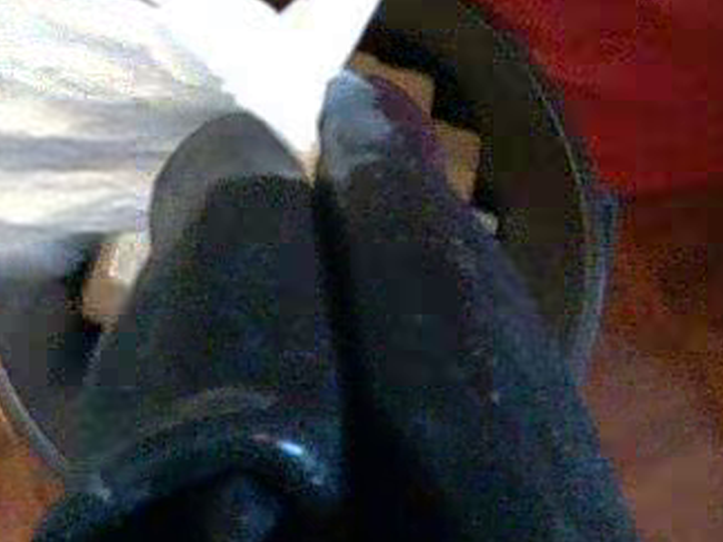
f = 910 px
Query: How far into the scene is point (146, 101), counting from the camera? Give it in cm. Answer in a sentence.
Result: The range from the camera to point (146, 101) is 10.3 cm.
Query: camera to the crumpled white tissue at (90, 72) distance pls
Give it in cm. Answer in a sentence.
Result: The range from the camera to the crumpled white tissue at (90, 72) is 10.3 cm.
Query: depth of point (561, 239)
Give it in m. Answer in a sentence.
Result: Measured from the camera, point (561, 239) is 0.453 m away.
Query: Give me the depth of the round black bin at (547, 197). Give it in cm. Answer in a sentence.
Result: The distance between the lens and the round black bin at (547, 197) is 45.7 cm.
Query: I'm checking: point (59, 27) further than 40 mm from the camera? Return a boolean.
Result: true
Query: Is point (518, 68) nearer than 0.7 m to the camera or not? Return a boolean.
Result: true
